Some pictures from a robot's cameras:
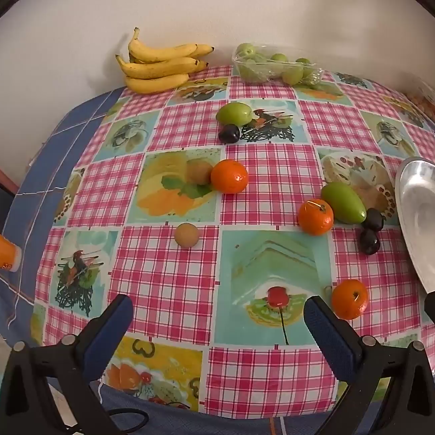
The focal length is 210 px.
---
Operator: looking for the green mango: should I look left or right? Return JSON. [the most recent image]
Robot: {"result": "right"}
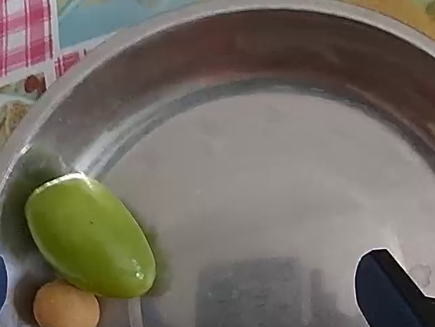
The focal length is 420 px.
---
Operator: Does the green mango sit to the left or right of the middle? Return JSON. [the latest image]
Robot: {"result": "left"}
